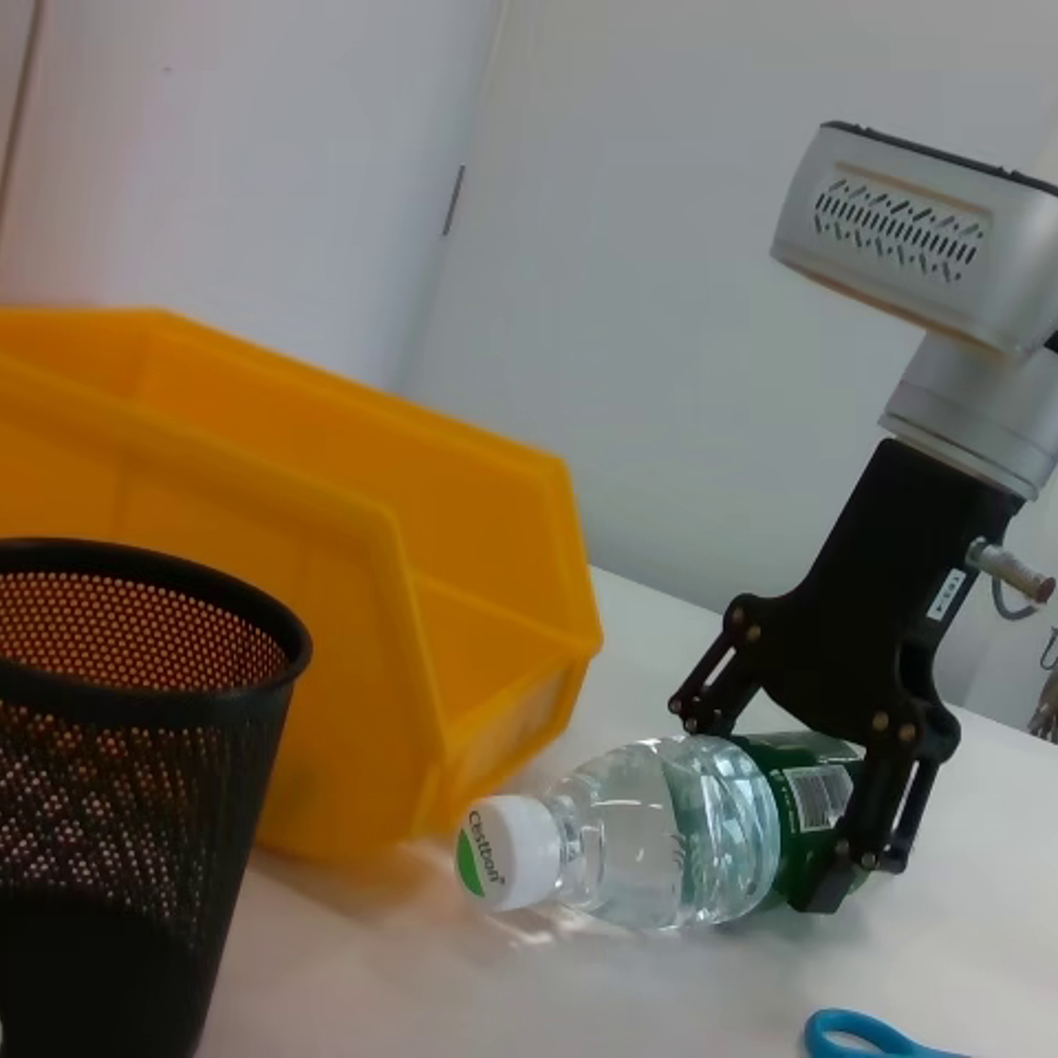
Give me the direct distance from the white cap at pixel (508,843) to the bottle at pixel (668,832). A rough figure will do.
Answer:
6cm
I'm curious how wide the bottle at pixel (668,832) is. A rough figure will do.
Answer:
6cm
What width must the gripper clear to close on the white cap at pixel (508,843)? A rough figure will do.
Answer:
3cm
Which is the far one, the yellow bin at pixel (316,527) or the pen holder at pixel (95,688)?
Answer:
The yellow bin
